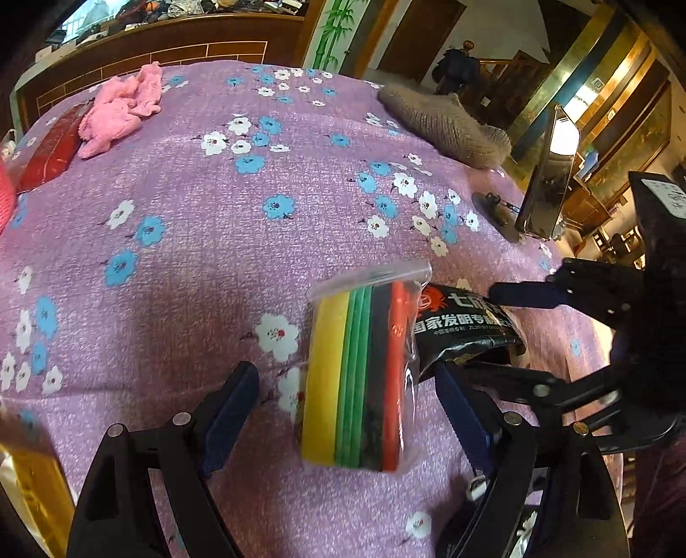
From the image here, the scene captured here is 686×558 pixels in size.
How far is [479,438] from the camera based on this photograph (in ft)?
0.216

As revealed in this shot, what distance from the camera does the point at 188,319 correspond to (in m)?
0.109

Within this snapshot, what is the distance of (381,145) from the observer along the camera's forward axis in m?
0.243

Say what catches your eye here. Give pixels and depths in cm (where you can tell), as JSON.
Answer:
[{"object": "yellow tray", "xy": [34, 485]}, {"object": "purple floral cloth", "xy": [180, 266], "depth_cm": 11.8}, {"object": "stand", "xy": [545, 189], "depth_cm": 19.1}, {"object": "red packet", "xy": [52, 150]}, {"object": "pink cloth", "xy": [120, 112]}]

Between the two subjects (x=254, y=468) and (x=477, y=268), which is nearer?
(x=254, y=468)

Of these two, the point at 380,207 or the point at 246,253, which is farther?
the point at 380,207

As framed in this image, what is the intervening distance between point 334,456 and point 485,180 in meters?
0.361

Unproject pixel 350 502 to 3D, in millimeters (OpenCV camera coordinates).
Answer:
(2, 94, 92)

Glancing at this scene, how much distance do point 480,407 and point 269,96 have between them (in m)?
0.337

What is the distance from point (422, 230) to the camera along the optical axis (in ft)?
0.641

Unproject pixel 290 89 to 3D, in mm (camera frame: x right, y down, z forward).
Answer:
(-72, -264, 260)

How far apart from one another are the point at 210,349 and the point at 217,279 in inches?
1.44

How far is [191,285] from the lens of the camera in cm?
11.6

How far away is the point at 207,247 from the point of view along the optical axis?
0.129 meters

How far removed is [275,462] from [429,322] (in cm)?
9.5

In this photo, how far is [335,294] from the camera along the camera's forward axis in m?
0.122

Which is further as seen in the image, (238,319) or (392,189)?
(392,189)

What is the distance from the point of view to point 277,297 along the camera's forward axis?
0.131 meters
